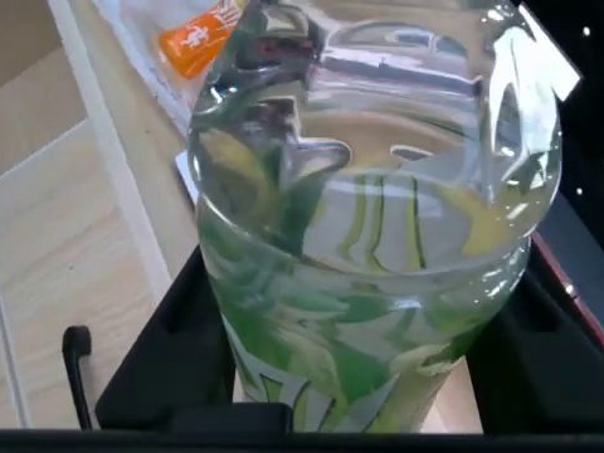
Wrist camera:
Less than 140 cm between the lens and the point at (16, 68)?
yes
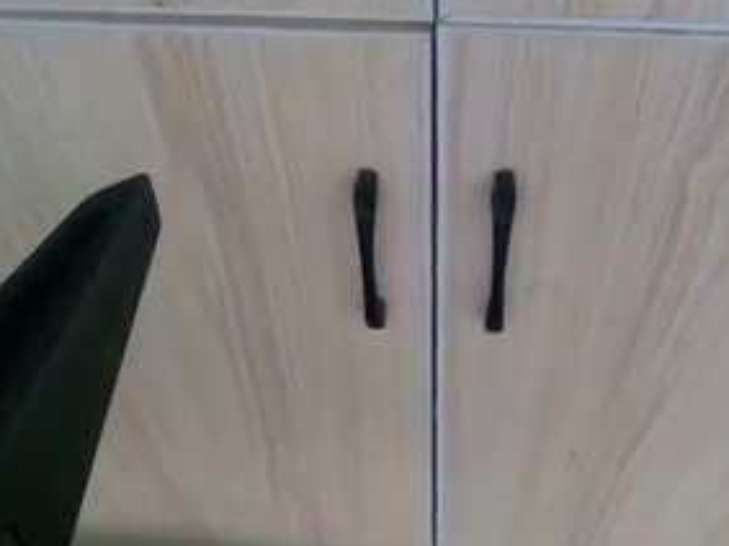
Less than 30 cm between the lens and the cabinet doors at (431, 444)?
no
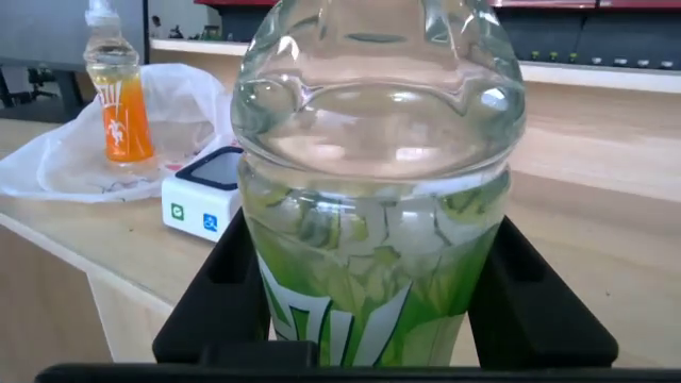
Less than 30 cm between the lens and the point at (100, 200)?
no
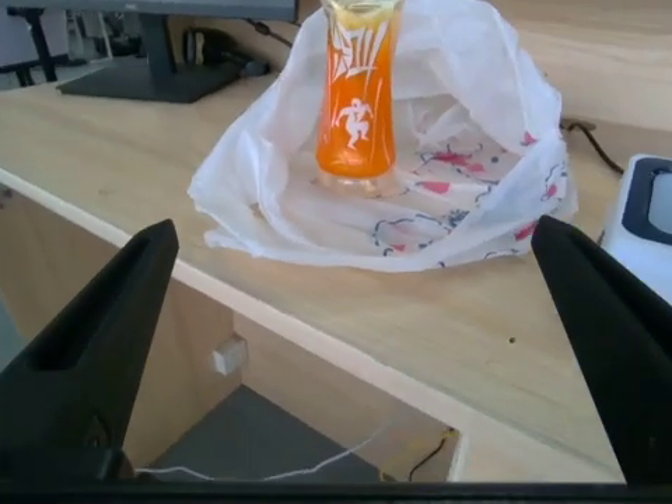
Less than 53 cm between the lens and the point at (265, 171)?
yes
